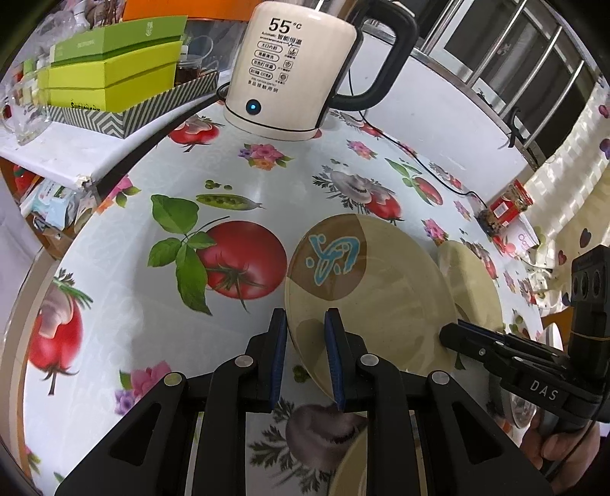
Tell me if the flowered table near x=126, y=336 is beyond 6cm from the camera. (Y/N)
Y
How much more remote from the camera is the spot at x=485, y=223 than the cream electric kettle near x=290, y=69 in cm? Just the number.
18.5
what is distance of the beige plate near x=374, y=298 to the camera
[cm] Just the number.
15.6
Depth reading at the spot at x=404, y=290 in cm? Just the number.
16.8
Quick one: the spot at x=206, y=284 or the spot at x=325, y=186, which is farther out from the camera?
spot at x=325, y=186
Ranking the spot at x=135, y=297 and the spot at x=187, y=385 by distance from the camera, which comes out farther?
spot at x=135, y=297
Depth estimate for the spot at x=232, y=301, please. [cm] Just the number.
14.9
